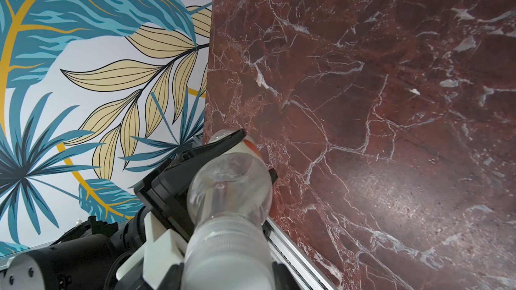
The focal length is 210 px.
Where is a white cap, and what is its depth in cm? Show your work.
Position in the image: (227, 283)
Edge pixels: (182, 276), (273, 276)
Span in the image = 273 - 182 = 91 px
Real span ≈ 3.4 cm
Distance = focal length · real span / span in the image = 210 · 3.4 / 91 = 7.8 cm
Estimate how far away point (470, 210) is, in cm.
20.8
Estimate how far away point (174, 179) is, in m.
0.173
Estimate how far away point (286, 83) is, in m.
0.371
